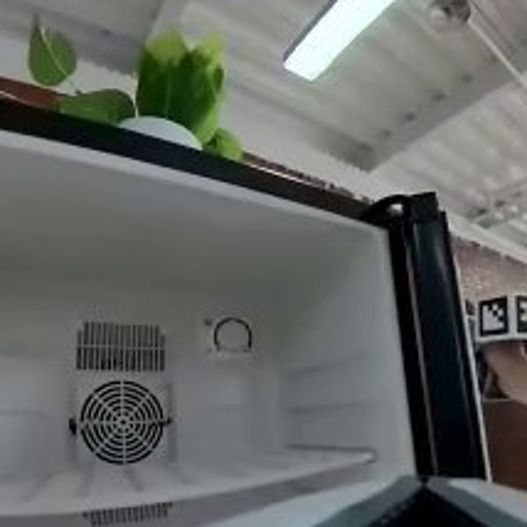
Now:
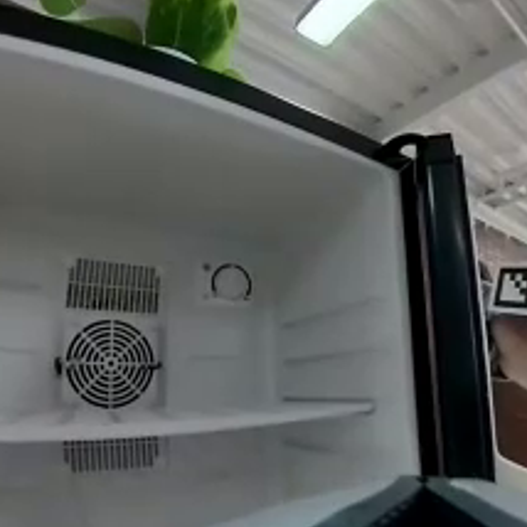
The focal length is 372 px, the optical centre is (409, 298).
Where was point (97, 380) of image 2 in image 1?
[110, 439]
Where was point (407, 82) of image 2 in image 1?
[394, 111]
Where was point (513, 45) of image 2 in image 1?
[496, 69]
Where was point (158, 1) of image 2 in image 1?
[147, 68]
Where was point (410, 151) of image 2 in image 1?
[396, 209]
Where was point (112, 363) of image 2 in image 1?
[124, 422]
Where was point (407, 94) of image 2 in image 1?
[395, 123]
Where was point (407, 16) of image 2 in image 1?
[392, 47]
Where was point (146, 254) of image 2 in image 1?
[150, 315]
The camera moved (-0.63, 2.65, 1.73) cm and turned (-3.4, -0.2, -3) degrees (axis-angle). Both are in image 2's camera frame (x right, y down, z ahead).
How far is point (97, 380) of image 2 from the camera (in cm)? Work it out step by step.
Same point in image 1: (110, 439)
Lens distortion: too large to triangulate
Estimated depth ≈ 27.0 cm
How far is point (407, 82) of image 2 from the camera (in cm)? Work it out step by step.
Same point in image 1: (394, 111)
Lens distortion: too large to triangulate
Estimated depth ≈ 235.5 cm
